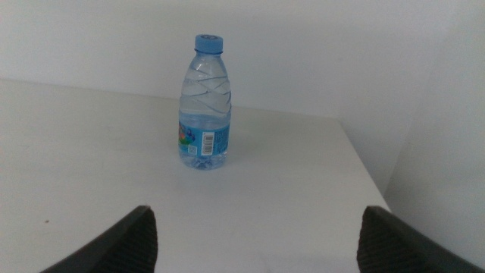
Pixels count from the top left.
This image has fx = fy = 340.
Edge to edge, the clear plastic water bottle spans 6.4 centimetres.
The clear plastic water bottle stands 16.3 centimetres high.
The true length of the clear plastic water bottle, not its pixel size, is 17.0 centimetres.
